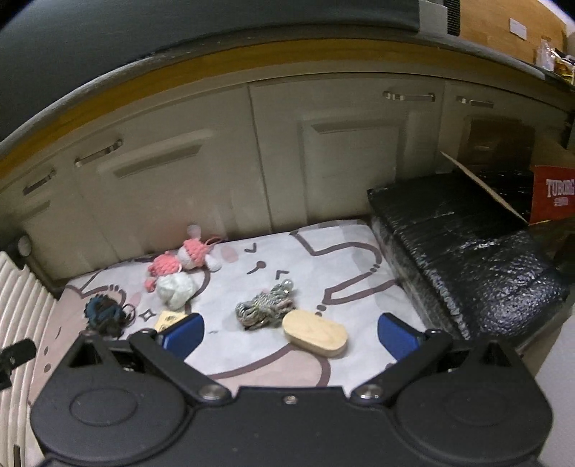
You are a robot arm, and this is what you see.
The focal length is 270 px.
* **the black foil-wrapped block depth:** 324 mm.
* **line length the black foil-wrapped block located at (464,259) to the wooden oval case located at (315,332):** 234 mm.
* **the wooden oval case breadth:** 49 mm.
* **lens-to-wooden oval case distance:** 338 mm.
